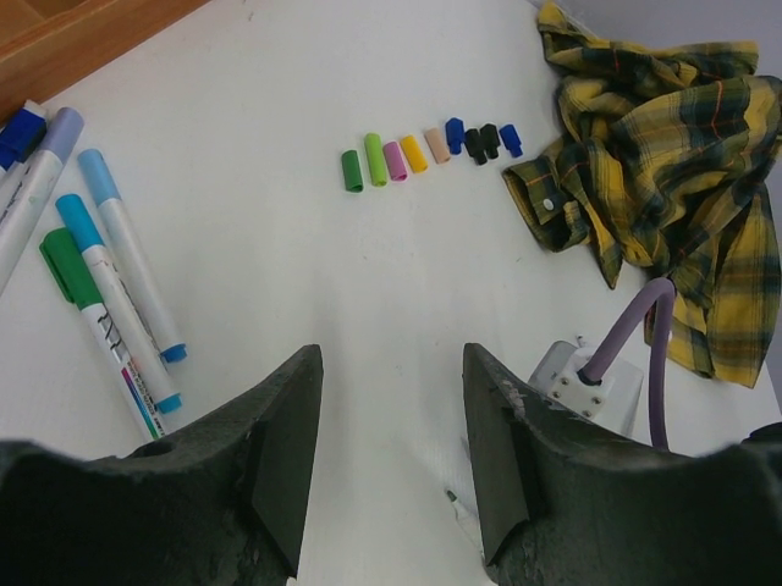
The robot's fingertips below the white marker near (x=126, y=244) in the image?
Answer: yes
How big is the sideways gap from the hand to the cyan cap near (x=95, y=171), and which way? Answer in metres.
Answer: left: 0.157 metres
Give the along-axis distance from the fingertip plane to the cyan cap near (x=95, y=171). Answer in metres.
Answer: roughly 0.129 metres
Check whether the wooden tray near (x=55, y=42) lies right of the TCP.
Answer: no
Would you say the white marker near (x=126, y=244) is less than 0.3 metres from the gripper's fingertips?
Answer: yes
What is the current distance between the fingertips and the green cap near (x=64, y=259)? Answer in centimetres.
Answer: roughly 18.2 centimetres
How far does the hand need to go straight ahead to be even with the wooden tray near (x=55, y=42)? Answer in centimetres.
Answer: roughly 16.0 centimetres
